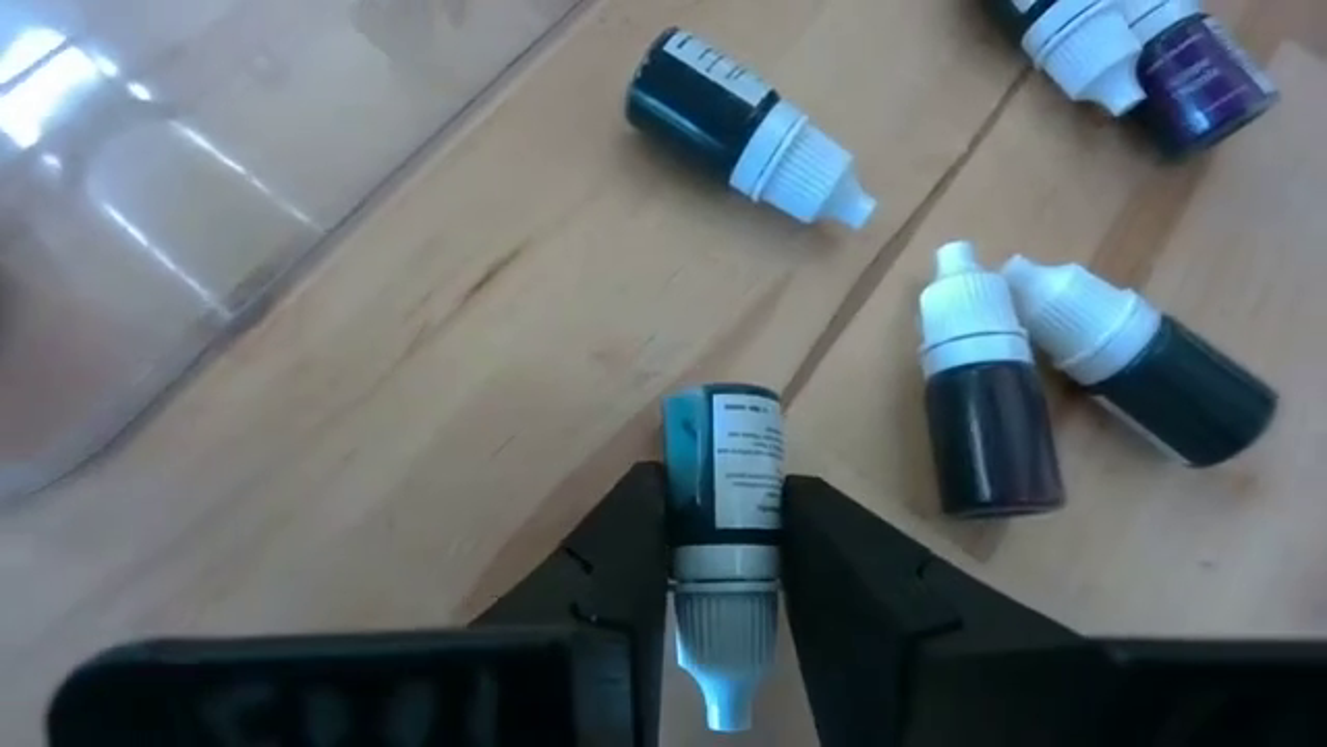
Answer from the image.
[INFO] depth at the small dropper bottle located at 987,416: 10.6 cm
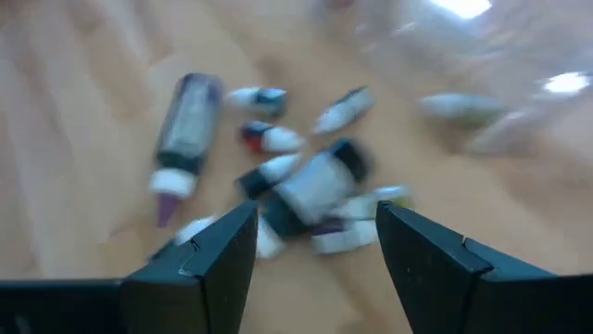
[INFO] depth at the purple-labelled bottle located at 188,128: 22.2 cm
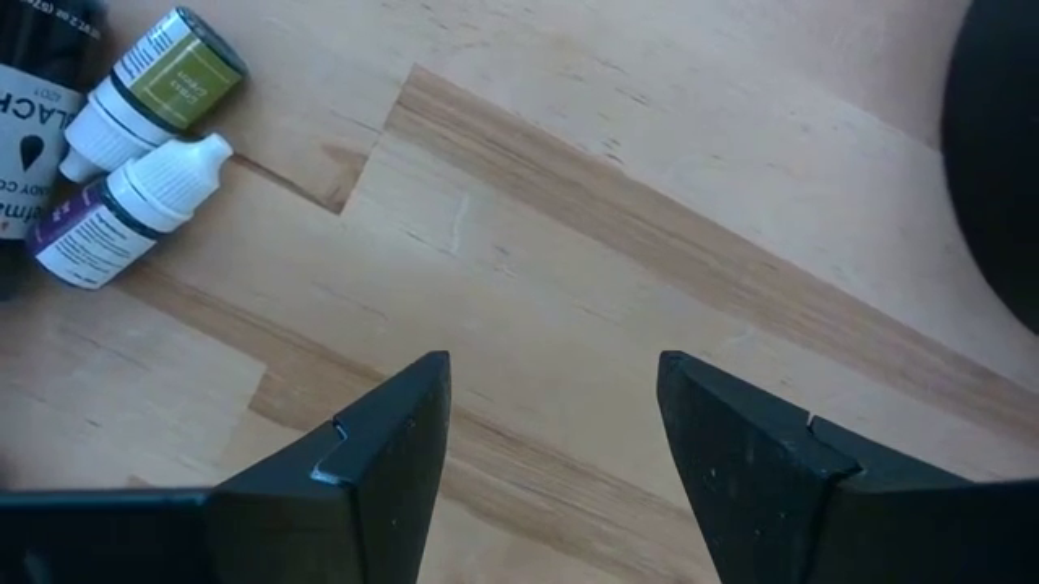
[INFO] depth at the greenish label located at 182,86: 12.0 cm
